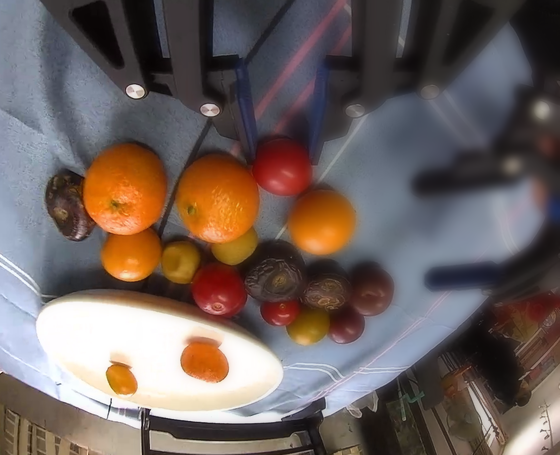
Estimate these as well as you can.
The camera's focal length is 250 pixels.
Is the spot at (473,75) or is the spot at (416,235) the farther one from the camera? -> spot at (416,235)
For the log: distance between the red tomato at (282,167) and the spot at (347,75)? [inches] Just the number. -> 2.2
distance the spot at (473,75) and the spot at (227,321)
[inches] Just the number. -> 10.2
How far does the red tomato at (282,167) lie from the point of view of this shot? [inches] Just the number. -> 4.5
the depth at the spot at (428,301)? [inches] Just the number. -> 10.8
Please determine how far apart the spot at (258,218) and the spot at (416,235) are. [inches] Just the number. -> 5.5
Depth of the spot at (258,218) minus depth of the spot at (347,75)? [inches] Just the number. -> 3.6
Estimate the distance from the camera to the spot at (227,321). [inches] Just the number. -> 6.6
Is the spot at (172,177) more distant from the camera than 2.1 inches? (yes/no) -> Yes
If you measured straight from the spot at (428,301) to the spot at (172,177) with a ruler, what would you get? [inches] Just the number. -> 12.6
